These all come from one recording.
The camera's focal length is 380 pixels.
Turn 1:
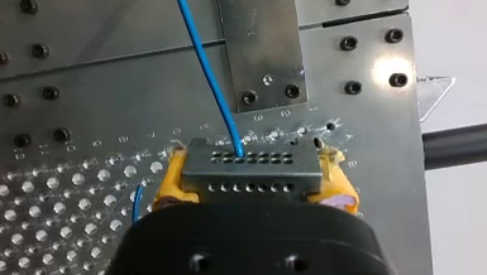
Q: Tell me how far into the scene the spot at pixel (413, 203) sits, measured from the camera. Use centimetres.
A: Around 29.7 cm.
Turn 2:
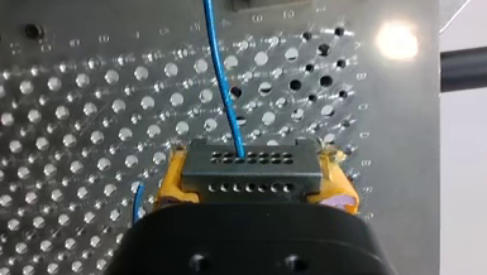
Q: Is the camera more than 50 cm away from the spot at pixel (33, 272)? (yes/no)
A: No.
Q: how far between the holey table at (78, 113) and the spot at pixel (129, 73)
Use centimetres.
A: Around 4.7 cm.
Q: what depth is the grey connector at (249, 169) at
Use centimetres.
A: Around 11.6 cm.
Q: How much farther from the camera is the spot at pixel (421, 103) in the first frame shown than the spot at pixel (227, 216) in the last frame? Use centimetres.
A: 20.7 cm.
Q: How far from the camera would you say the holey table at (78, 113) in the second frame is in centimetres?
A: Around 27.2 cm.
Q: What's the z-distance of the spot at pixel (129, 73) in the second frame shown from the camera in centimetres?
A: Around 26.2 cm.
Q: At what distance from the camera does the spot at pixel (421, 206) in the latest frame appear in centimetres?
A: Around 28.7 cm.
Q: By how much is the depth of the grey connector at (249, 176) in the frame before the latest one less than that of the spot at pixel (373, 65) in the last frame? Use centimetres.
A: 15.2 cm.
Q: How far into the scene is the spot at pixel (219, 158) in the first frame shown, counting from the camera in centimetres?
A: Around 12.3 cm.
